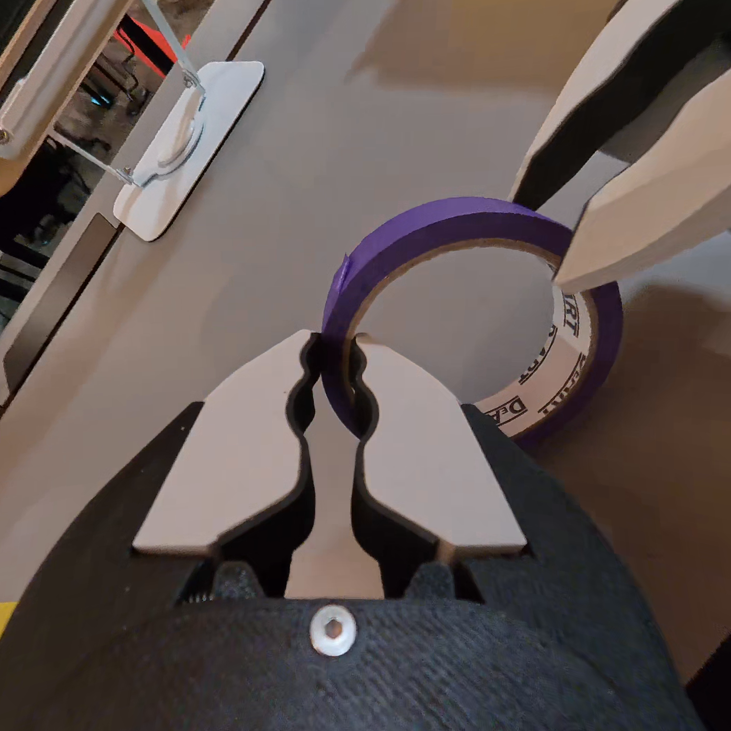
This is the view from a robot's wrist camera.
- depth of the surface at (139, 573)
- 58 mm
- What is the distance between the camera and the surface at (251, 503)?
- 69 mm
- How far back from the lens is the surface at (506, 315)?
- 194 mm
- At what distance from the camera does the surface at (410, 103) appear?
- 276 mm
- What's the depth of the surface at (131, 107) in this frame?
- 2851 mm
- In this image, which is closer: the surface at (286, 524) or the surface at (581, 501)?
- the surface at (286, 524)
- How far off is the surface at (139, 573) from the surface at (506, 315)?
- 180 mm
